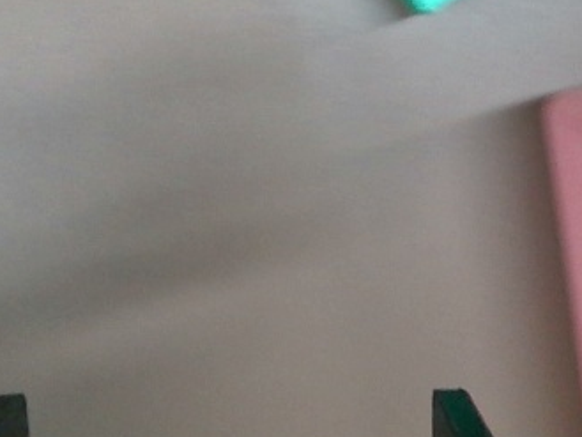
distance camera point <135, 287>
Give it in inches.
18.0
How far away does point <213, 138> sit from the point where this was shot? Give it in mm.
427
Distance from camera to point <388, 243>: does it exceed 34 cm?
yes
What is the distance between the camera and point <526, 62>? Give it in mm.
405
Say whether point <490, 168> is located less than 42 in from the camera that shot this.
yes
